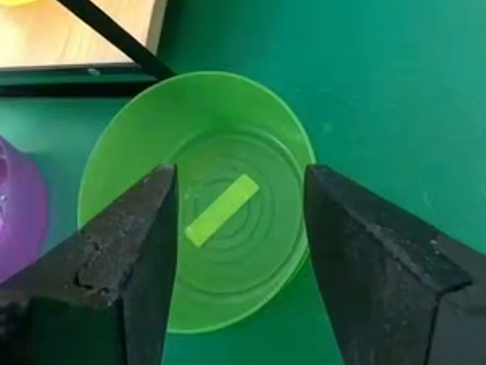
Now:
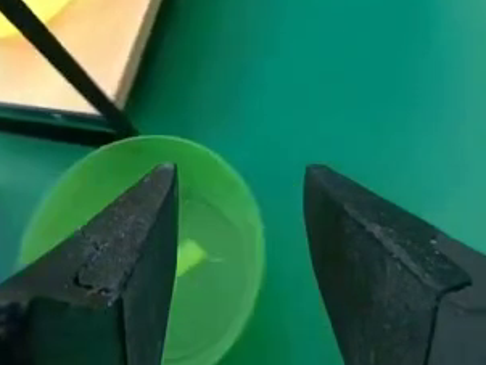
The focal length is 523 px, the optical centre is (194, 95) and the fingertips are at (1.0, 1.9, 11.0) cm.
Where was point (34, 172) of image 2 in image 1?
[81, 131]
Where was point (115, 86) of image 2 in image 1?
[144, 30]
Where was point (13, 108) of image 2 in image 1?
[50, 70]
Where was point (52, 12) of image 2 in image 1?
out of view
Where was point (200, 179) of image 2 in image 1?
[241, 111]
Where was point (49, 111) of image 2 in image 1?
[84, 67]
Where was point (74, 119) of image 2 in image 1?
[110, 71]
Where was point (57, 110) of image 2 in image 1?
[91, 64]
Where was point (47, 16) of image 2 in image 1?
out of view
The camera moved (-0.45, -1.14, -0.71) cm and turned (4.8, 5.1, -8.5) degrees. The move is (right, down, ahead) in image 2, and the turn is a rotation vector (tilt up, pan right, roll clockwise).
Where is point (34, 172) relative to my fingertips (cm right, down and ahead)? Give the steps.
Match in image 1: (81, 131)
Lens distortion: small
With the camera's turn undone = (81, 131) rotated by (-4.8, -5.1, 8.5) degrees = (23, 155)
Disparity in y = 155 - 172 = -17 px
Pixels from centre = 155 - 95 = 60 px
Depth = (focal length * move down - pixels from centre * move ahead) / disparity = (523 * (-1.14) - 60 * (-0.71)) / (-17) = (-596.22 - (-42.6)) / (-17) = -553.62 / (-17) = 32.6 cm
Right of the camera = (x - centre x) * depth / focal length = (34 - 194) * 32.6 / 523 = -10.0 cm
Down from the camera = (y - centre y) * depth / focal length = (172 - 95) * 32.6 / 523 = 4.8 cm
Offset = (right, down, depth) - fingertips = (-10.0, 4.8, 32.6) - (1.0, 1.9, 11.0) = (-11.0, 2.9, 21.6) cm
Between the fingers? no
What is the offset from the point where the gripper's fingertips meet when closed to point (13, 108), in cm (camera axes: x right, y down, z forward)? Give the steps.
Match in image 1: (50, 70)
Lens distortion: small
With the camera's turn undone = (50, 70) rotated by (-4.8, -5.1, 8.5) degrees = (1, 89)
Disparity in y = 89 - 108 = -19 px
Pixels from centre = 89 - 95 = -6 px
Depth = (focal length * move down - pixels from centre * move ahead) / disparity = (523 * (-1.14) - (-6) * (-0.71)) / (-19) = (-596.22 - 4.26) / (-19) = -600.48 / (-19) = 31.6 cm
Right of the camera = (x - centre x) * depth / focal length = (13 - 194) * 31.6 / 523 = -10.9 cm
Down from the camera = (y - centre y) * depth / focal length = (108 - 95) * 31.6 / 523 = 0.8 cm
Offset = (right, down, depth) - fingertips = (-10.9, 0.8, 31.6) - (1.0, 1.9, 11.0) = (-11.9, -1.1, 20.6) cm
Between the fingers? no
